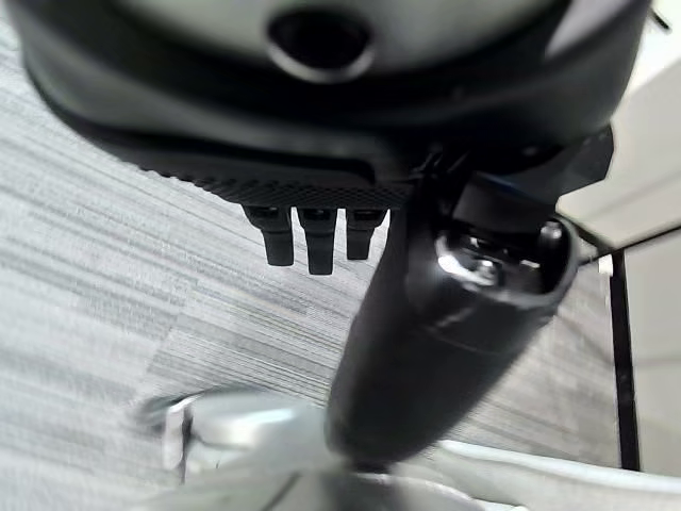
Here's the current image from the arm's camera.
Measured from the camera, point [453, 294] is 6.3cm away.
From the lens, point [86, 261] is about 49.2cm away.
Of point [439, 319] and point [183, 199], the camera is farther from point [183, 199].
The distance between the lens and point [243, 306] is 55.6cm.
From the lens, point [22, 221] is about 47.6cm away.
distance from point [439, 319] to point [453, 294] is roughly 0.7cm
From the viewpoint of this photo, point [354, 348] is 9.3cm away.
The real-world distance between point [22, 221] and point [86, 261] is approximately 10.5cm.
